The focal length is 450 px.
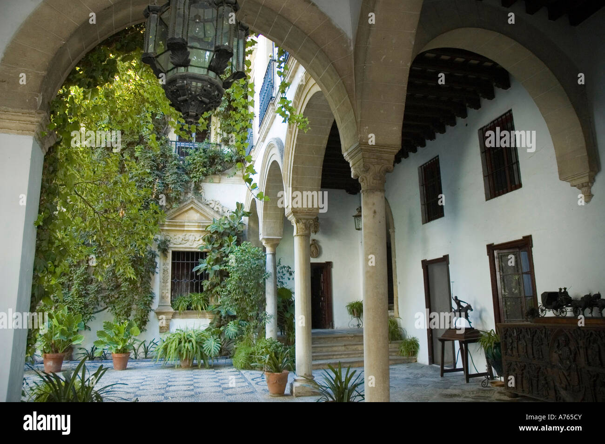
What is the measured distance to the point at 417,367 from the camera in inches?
376

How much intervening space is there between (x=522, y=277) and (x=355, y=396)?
12.7 ft

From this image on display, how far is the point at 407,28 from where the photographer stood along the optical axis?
4527 mm

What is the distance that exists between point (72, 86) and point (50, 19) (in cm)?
96

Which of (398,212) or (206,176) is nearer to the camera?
(398,212)

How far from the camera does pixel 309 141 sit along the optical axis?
7652 mm

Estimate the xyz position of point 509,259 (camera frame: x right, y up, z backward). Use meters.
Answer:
(3.50, -0.62, -7.53)

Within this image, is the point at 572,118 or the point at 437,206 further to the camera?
the point at 437,206

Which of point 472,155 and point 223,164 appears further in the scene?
point 223,164

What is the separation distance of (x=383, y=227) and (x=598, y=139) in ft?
11.4

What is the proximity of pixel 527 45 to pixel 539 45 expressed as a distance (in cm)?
21

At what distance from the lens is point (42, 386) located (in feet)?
17.3

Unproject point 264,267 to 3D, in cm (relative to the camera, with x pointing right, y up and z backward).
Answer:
(-92, -111, -1079)

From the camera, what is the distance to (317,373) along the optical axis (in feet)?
29.2

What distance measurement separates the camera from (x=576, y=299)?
19.8 ft

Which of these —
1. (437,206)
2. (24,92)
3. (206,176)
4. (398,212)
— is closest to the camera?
(24,92)

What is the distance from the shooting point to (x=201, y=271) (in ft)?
41.3

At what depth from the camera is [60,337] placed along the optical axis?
9.74 m

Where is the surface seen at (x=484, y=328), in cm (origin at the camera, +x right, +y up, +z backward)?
(325, -191, -797)

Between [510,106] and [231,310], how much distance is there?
7653 mm

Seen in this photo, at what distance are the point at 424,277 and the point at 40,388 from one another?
25.4 ft

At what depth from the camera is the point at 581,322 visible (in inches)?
198

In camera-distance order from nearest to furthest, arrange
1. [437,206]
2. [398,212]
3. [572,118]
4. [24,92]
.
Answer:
1. [24,92]
2. [572,118]
3. [437,206]
4. [398,212]
